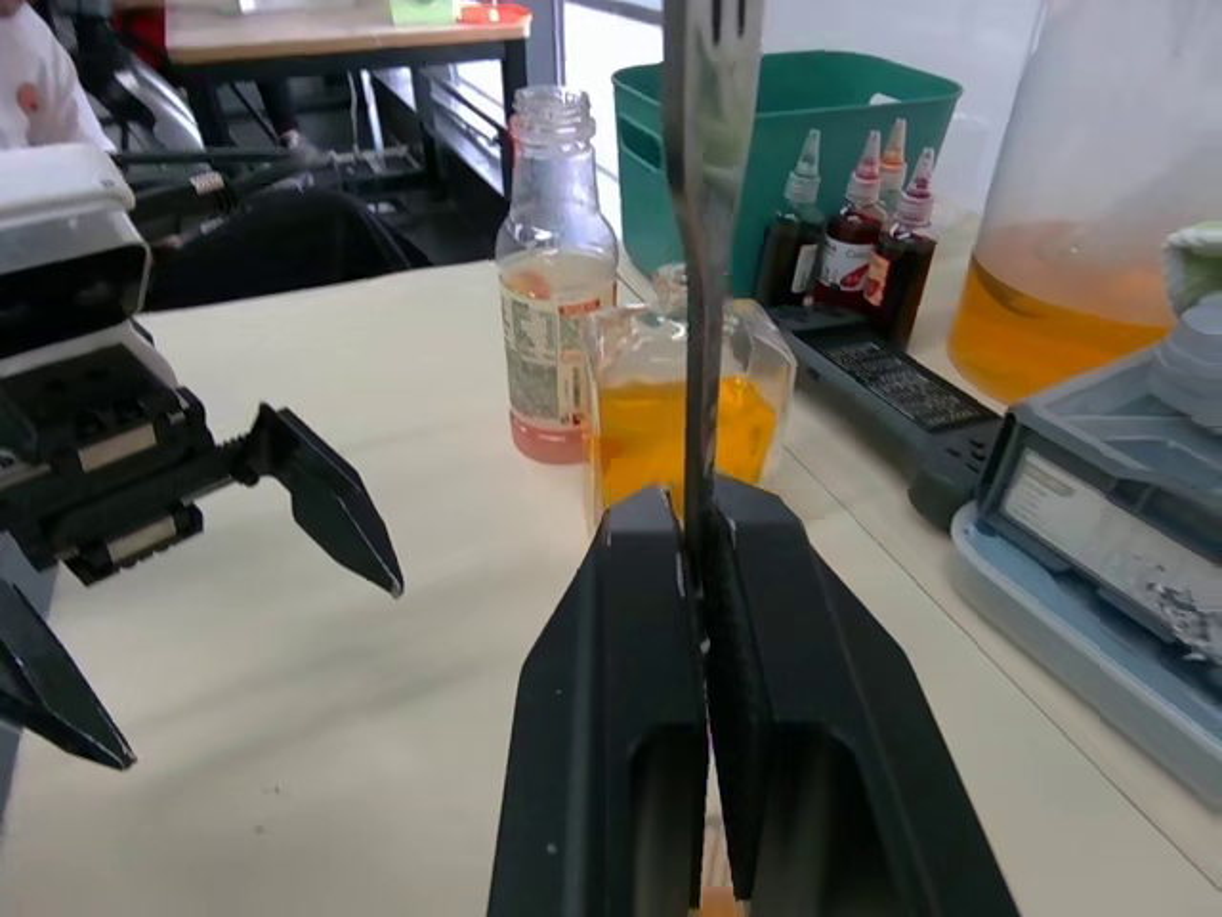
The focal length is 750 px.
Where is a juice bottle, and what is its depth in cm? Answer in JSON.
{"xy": [558, 253], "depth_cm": 36.9}
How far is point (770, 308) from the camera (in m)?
0.512
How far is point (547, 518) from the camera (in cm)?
40.1
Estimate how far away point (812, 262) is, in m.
0.520
